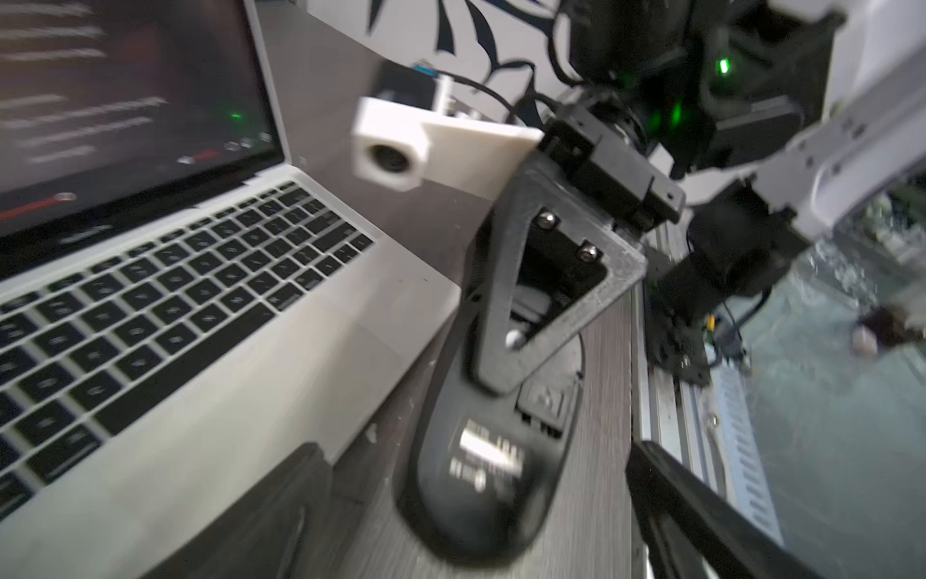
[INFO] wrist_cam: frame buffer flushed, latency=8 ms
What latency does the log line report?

8 ms

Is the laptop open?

Yes, the laptop is open.

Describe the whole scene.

An open silver laptop with black keys sits on a dark desk at the left, and a dark rounded object that looks like an overturned mouse lies beside it. A mostly black robot arm comes in from the upper right, with a white camera mount attached and a green light glowing on it. Two blurry dark gripper fingers show at the bottom, and a pale floor is visible at the right.

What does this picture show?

It shows a robot arm with a small camera on a white mount reaching over a dark object that looks like an upside-down computer mouse, next to an open laptop.

